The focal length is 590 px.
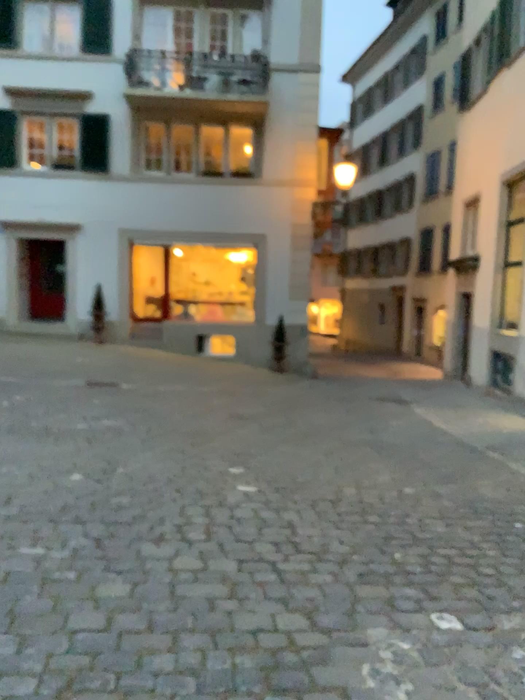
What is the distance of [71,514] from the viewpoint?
344cm

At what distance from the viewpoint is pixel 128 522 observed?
340 cm

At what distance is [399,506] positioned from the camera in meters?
4.22

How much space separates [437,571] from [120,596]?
1.66m

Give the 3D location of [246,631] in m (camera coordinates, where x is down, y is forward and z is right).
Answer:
(1.15, 2.34, -0.06)

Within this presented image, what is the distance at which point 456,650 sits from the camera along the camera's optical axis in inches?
93.6

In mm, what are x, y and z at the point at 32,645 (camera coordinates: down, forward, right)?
(1108, 2148, -836)

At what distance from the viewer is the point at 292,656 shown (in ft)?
7.23

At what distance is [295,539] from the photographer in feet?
11.1

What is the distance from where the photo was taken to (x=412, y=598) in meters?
2.77

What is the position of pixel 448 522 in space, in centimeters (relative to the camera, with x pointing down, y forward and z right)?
(121, 395, 126)

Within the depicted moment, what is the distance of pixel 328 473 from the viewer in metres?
4.88

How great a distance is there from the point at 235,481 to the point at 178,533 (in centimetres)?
115

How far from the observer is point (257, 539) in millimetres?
3342

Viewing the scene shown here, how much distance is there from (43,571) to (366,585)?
60.0 inches
